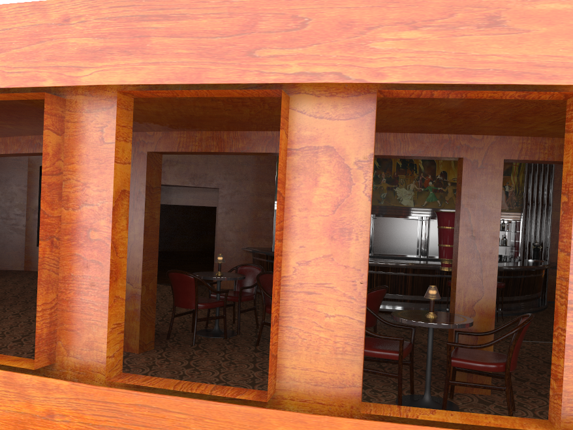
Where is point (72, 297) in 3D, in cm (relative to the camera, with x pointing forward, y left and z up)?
(310, 115, -44)

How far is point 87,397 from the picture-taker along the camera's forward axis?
2808 millimetres

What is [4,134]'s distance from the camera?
21.6ft

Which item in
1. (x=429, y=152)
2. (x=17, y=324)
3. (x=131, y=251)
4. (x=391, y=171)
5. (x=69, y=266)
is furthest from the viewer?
(x=391, y=171)

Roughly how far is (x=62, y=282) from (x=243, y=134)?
8.95 feet

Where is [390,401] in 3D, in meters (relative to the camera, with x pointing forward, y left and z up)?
(4.70, -0.85, -1.52)

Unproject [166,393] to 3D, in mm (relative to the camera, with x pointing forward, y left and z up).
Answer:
(2940, 614, -913)

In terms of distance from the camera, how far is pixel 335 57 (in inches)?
100

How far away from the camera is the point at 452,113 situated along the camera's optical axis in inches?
161

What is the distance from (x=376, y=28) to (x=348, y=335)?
4.58 ft

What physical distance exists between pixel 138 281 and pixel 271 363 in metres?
3.46

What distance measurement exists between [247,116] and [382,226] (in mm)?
10566

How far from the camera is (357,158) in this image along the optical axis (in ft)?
8.99

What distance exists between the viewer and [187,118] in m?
4.86

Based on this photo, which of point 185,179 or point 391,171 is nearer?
point 185,179

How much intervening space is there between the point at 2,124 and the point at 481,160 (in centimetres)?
460

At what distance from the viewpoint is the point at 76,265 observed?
3.09 meters

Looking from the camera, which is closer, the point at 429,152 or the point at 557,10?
the point at 557,10

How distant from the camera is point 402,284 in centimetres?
1166

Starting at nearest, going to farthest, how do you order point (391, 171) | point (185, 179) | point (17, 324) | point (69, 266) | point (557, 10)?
1. point (557, 10)
2. point (69, 266)
3. point (17, 324)
4. point (185, 179)
5. point (391, 171)

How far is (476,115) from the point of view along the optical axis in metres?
4.15

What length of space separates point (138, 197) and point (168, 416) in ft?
11.4

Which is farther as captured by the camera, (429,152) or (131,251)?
(131,251)
